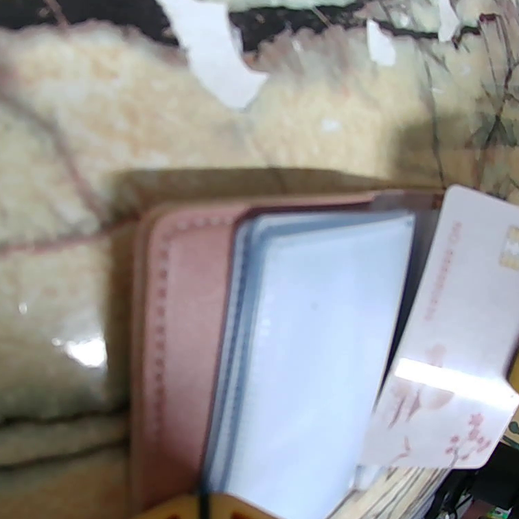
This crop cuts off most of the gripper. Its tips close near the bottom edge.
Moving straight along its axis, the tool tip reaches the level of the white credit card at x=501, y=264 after 0.028 m.
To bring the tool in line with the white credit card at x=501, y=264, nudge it right.
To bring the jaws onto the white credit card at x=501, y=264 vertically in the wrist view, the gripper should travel 0.042 m up.
